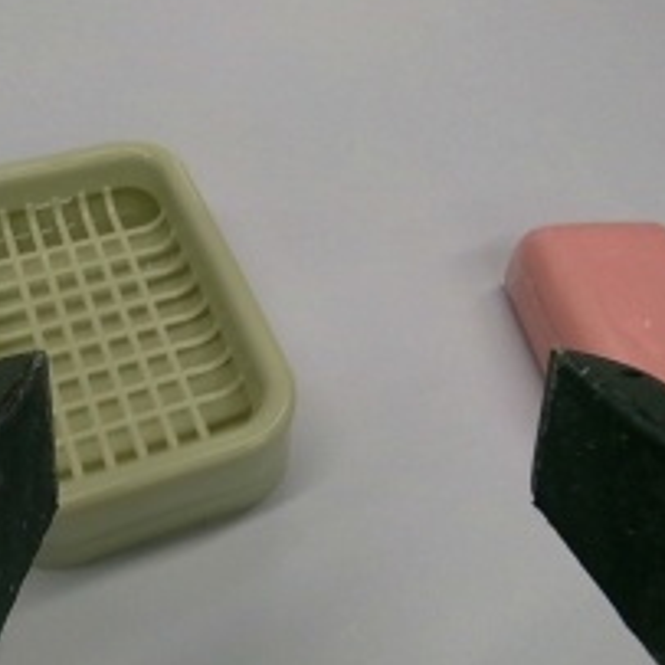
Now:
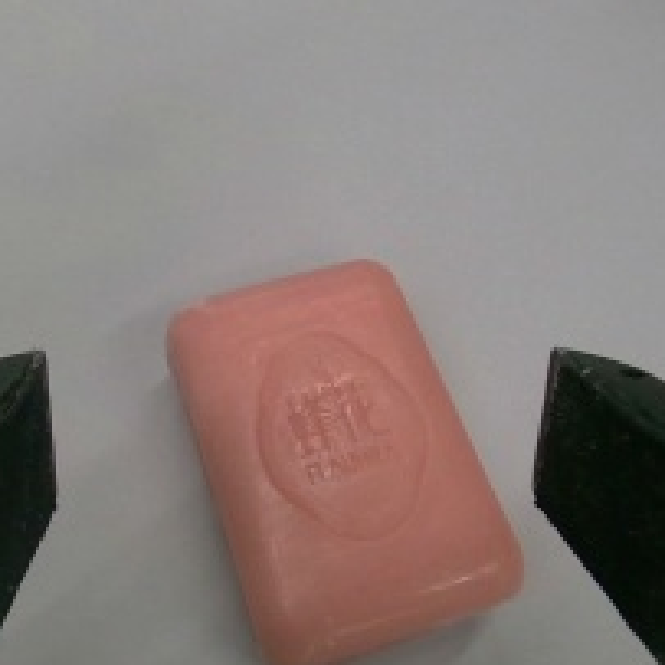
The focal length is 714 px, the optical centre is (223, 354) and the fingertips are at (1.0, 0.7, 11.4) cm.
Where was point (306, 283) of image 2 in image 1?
[620, 228]
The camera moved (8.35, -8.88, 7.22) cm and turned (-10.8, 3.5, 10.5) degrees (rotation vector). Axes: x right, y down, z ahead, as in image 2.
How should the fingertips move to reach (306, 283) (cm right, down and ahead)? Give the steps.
In image 1: (620, 228)
Lens distortion: small
Without the rotation = (620, 228) rotated by (10.8, -3.5, -10.5) degrees = (545, 19)
Disparity in y = 19 - 283 = -264 px
Pixels from centre = 19 - 354 = -335 px
Depth = (focal length * move down - pixels from centre * move ahead) / disparity = (714 * (-8.88) - (-335) * 7.22) / (-264) = (-6340.32 - (-2418.7)) / (-264) = -3921.62 / (-264) = 14.9 cm
Right of the camera = (x - centre x) * depth / focal length = (306 - 223) * 14.9 / 714 = 1.7 cm
Down from the camera = (y - centre y) * depth / focal length = (283 - 354) * 14.9 / 714 = -1.5 cm
Offset = (right, down, depth) - fingertips = (1.7, -1.5, 14.9) - (1.0, 0.7, 11.4) = (0.7, -2.2, 3.5) cm
Is that point where the fingertips would close? no
